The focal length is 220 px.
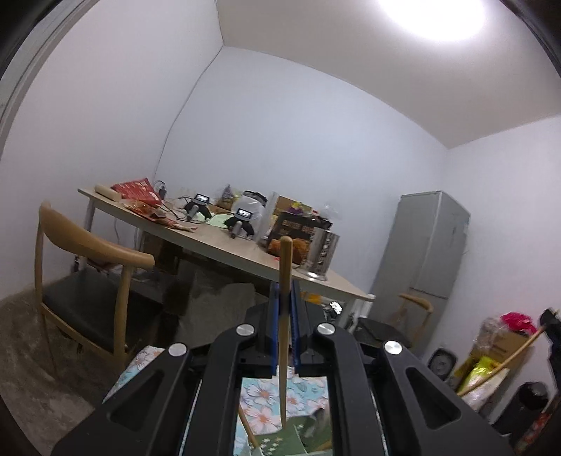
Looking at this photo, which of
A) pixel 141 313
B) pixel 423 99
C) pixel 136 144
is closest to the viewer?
pixel 141 313

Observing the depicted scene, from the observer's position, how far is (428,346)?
1.621 m

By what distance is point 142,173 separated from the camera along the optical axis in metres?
1.700

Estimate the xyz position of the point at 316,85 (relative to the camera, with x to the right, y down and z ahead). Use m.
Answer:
(0.413, -1.724, 2.014)

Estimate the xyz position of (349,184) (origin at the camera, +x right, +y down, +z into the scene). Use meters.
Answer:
(0.697, -0.529, 2.076)

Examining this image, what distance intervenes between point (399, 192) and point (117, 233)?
278.1cm

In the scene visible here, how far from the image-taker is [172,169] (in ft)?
6.224

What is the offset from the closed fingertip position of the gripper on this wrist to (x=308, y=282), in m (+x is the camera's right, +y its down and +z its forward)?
(0.088, 0.109, 0.530)

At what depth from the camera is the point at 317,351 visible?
0.239 feet

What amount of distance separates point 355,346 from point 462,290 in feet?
7.578

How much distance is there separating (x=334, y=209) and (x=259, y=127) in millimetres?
1110

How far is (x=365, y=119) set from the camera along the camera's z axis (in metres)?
2.085

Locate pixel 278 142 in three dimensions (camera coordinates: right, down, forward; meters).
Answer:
(-0.024, -0.927, 1.988)

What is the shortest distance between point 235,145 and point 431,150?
8.174 feet

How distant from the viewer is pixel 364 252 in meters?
2.121

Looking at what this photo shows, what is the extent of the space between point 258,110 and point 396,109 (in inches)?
70.59

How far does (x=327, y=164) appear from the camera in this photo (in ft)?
6.710

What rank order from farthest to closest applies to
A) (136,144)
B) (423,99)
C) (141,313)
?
(423,99) → (136,144) → (141,313)

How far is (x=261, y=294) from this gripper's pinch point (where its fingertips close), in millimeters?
1259

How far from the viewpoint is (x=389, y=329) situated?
138.1 cm

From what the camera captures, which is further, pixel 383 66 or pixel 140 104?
pixel 383 66

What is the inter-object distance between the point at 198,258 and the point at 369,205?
1.717m

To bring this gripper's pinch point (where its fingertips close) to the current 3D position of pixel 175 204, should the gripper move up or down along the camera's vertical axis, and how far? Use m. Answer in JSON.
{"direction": "up", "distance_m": 0.219}

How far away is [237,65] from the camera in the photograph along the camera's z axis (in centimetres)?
190.3

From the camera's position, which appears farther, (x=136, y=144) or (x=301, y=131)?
(x=301, y=131)

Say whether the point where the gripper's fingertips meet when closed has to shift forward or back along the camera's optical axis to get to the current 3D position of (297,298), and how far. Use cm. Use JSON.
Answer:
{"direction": "back", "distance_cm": 2.9}

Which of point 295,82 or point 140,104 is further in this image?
point 295,82
